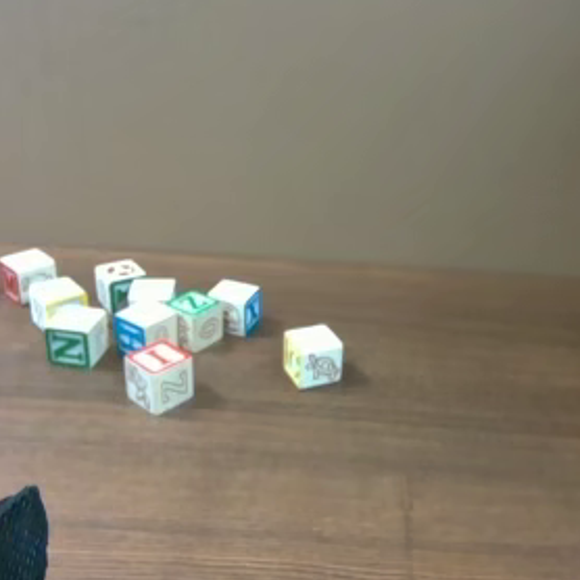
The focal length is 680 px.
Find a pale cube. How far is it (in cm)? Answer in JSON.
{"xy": [311, 347], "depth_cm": 44.0}
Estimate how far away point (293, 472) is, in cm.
37.1
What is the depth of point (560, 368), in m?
0.499
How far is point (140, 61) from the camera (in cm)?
56.2
